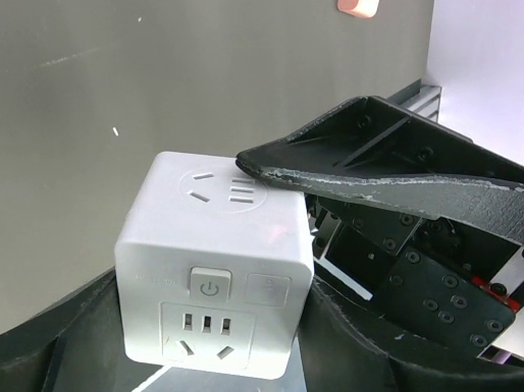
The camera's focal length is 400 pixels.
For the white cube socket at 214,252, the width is 5.8 centimeters.
